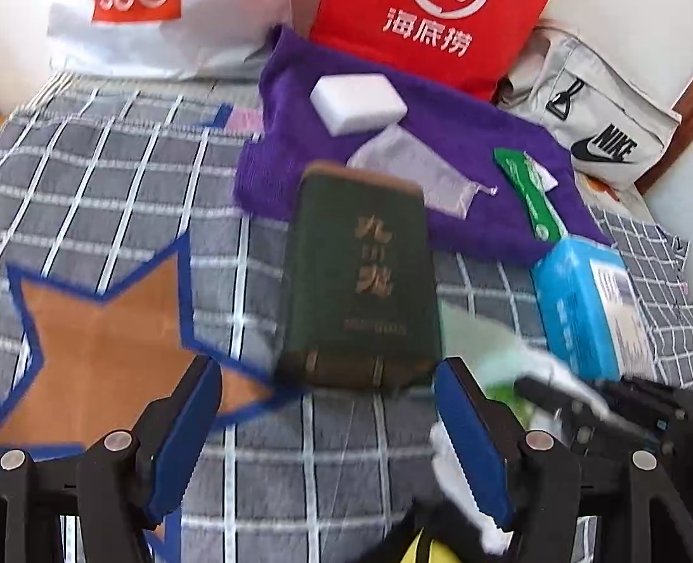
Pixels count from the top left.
[request] Estimate the depth separation of the purple towel at (x=468, y=127) relative to the white sponge at (x=359, y=103).
A: 13.7 cm B: 9.5 cm
[reply] B
[request] the grey bedspread at (x=94, y=178) or the orange star at (x=107, y=355) nearer to camera
A: the grey bedspread B: the orange star
[reply] B
[request] Identify the one closer to the camera: the spot at (x=638, y=90) or the spot at (x=369, y=207).
A: the spot at (x=369, y=207) B: the spot at (x=638, y=90)
[reply] A
[request] What distance separates the spot at (x=48, y=65) from the camera?
A: 126.7 cm B: 39.0 cm C: 70.3 cm
[reply] B
